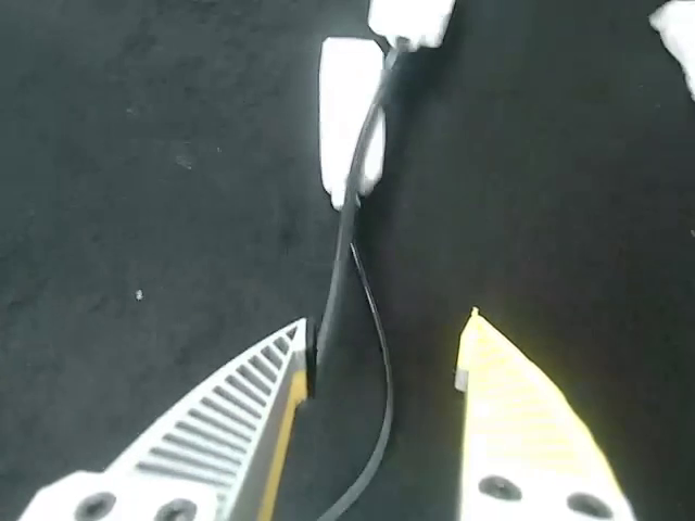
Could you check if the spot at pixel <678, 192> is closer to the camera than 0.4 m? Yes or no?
Yes.
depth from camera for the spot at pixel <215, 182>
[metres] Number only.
0.188
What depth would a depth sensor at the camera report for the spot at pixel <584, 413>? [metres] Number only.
0.178
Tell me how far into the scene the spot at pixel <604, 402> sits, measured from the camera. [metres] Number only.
0.178
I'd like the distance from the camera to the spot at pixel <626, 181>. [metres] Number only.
0.191
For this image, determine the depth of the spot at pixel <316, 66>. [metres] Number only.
0.196
